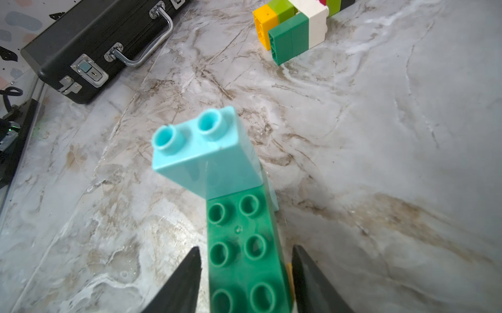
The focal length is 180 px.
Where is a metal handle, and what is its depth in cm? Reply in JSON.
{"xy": [114, 53], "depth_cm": 28.1}
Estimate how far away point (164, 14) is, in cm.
30.9
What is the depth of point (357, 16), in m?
0.200
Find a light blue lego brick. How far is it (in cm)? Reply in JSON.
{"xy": [204, 154], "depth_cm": 5.7}
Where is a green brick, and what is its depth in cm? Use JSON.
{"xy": [248, 275], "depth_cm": 7.0}
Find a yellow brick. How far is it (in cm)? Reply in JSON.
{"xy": [263, 14], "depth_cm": 20.0}
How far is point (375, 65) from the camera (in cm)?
16.5
